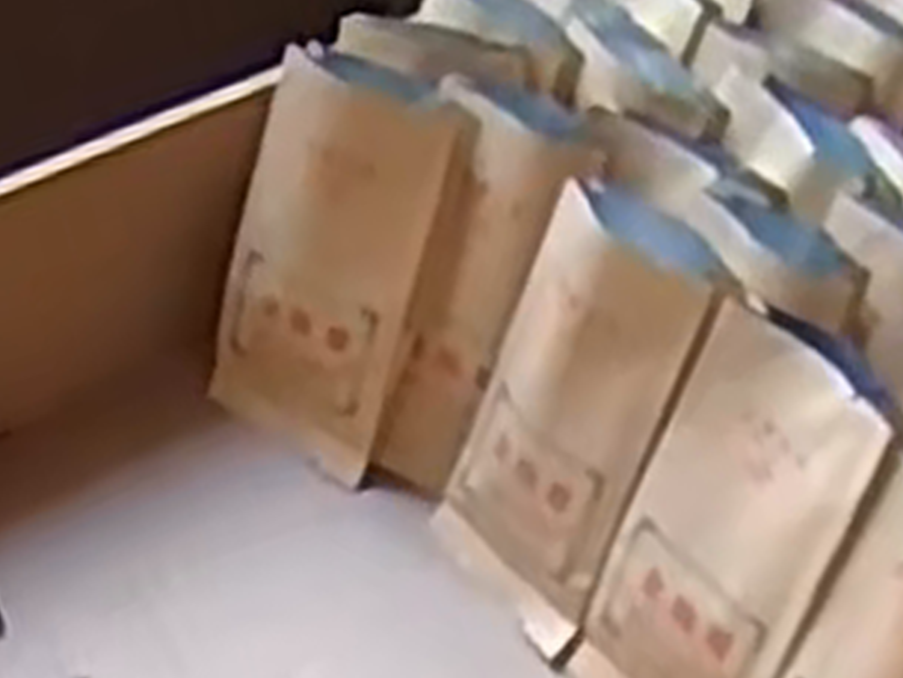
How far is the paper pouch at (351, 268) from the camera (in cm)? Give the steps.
Endpoints: (381, 68), (280, 439)
Real size: about 10.1 cm
Apparent size = sqrt((381 - 280)^2 + (439 - 68)^2) = 385 px
Focal length: about 2130 px
Depth = focal length * real size / apparent size = 2130 * 10.1 / 385 = 55.9 cm
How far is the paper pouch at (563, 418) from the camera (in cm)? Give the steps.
Endpoints: (658, 208), (495, 585)
Real size: about 10.1 cm
Apparent size = sqrt((658 - 495)^2 + (585 - 208)^2) = 411 px
Depth = focal length * real size / apparent size = 2130 * 10.1 / 411 = 52.3 cm
